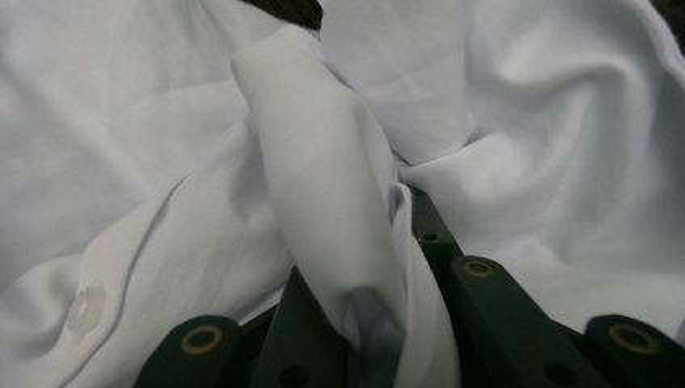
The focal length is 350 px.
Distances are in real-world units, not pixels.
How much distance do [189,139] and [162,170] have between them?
0.02 m

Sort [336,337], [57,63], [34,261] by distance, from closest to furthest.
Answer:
1. [336,337]
2. [34,261]
3. [57,63]

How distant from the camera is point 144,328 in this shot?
145 mm

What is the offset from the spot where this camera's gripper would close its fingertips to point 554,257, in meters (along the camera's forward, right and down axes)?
(0.039, 0.083, 0.020)

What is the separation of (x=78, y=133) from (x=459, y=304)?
0.23 meters

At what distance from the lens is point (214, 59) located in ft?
0.72

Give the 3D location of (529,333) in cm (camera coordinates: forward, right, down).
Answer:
(5.5, 2.9, 2.2)

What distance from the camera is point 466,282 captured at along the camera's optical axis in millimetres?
69

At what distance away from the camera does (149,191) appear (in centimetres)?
19.0

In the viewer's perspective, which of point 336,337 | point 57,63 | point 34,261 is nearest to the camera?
point 336,337

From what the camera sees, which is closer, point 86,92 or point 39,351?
point 39,351

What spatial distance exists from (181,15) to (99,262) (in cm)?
16.1

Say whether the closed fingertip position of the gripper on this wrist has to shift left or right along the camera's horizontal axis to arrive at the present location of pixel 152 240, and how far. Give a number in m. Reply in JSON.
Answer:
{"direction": "left", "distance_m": 0.100}

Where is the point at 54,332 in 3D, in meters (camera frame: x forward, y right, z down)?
(0.162, -0.135, 0.064)

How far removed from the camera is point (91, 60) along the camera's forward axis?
0.21 metres

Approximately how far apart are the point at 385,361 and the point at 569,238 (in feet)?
0.43

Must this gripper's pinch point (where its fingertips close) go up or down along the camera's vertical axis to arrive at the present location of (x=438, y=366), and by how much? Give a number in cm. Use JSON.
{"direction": "down", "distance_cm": 2.4}

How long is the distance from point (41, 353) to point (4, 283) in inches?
2.05

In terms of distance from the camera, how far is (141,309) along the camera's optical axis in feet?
0.49

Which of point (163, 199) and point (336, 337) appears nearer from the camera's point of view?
point (336, 337)

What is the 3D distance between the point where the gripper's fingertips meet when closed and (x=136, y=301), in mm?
115

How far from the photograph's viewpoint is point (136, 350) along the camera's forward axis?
0.14 meters

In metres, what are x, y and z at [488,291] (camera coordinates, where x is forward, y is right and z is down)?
(0.066, 0.027, 0.018)

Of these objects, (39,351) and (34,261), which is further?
(34,261)

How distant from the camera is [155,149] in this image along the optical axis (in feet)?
0.65

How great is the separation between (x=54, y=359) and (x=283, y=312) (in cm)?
15.0

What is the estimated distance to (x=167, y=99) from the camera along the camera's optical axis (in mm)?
208
